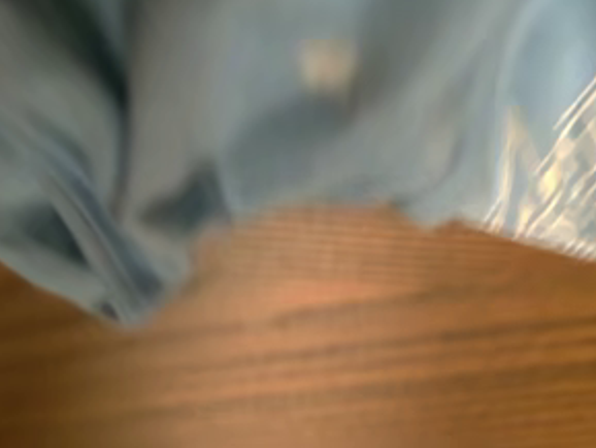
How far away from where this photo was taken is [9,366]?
0.727 ft

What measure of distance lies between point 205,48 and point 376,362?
4.83 inches

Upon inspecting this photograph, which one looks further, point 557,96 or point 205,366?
point 205,366

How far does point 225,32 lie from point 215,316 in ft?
0.307

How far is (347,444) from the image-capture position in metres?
0.254

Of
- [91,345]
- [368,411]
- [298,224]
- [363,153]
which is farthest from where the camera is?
[368,411]

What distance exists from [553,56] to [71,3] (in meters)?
0.113

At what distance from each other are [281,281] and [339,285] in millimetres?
18

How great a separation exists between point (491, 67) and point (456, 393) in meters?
0.128

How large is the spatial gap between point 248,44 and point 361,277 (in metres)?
0.083

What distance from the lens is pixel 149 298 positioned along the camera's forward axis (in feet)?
0.677

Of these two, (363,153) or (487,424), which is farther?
(487,424)

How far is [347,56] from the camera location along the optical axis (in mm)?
162

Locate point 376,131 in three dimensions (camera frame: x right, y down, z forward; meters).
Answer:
(0.021, -0.024, 0.175)

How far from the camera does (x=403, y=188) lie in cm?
19.0

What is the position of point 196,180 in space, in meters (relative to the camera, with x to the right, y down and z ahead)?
(-0.026, -0.011, 0.181)

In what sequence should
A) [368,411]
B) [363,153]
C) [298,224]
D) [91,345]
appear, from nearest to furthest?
[363,153] → [298,224] → [91,345] → [368,411]

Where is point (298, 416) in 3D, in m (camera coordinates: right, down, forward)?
(0.000, 0.071, 0.243)

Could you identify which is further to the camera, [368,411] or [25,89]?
[368,411]

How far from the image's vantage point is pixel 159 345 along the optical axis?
8.70 inches

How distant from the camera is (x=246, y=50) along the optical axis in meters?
0.161

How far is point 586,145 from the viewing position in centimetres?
18.3

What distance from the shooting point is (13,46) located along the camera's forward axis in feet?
0.528
